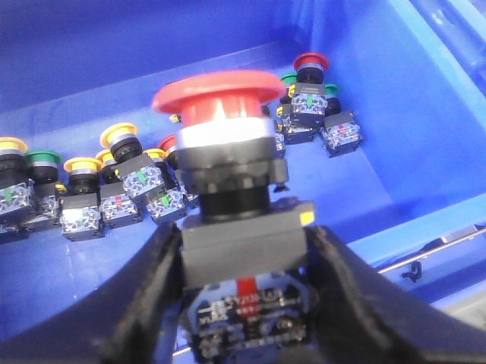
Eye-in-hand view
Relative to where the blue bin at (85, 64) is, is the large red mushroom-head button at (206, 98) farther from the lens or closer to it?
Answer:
closer
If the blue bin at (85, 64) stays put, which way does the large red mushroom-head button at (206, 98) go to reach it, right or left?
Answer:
left
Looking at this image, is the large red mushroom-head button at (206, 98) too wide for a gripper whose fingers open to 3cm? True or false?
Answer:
false
